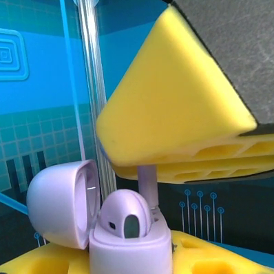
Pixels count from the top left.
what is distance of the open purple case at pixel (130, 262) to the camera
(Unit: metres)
0.055
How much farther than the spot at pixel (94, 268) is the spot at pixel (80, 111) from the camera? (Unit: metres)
0.746
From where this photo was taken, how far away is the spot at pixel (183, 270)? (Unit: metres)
0.062
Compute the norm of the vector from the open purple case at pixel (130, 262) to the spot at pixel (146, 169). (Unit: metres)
0.028
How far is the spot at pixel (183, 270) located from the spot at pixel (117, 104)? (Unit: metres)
0.044
